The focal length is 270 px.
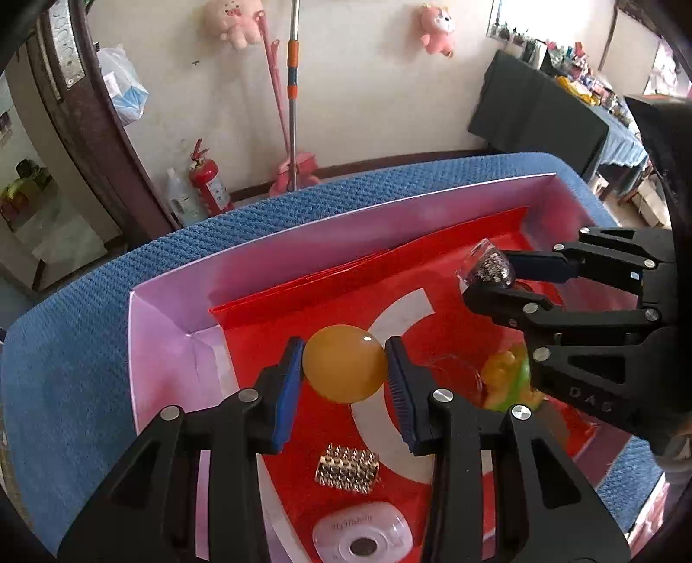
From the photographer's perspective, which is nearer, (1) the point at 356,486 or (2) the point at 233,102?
(1) the point at 356,486

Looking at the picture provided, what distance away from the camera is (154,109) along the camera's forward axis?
0.650 metres

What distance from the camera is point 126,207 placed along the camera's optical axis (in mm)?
344

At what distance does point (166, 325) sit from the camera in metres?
0.129

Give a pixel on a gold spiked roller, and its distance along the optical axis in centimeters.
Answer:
[348,467], 10.7 centimeters

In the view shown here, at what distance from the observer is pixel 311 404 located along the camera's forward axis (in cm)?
14.4

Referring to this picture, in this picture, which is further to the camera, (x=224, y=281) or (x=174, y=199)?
(x=174, y=199)

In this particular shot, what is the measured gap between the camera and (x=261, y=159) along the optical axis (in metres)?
1.048

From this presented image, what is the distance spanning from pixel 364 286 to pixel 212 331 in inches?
4.17

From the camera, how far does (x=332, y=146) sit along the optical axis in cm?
111.2

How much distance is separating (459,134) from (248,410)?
1.585m

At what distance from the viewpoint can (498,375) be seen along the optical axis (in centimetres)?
12.4

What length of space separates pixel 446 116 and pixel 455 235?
51.10 inches

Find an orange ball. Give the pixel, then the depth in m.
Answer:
[343, 364], 0.108 m

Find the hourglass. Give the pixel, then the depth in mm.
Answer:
(488, 269), 129 mm

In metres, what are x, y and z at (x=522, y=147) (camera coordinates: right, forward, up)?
(0.845, 0.947, 0.612)

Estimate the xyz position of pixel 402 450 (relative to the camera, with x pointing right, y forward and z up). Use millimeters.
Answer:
(34, 130, -102)

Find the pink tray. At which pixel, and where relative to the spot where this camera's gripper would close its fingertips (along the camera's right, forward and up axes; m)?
(172,328), offset (-0.104, 0.006, 0.003)

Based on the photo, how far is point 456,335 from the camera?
6.47 inches

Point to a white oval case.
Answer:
(361,537)

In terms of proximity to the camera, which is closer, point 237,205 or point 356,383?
point 356,383

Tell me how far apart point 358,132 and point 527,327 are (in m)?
1.193
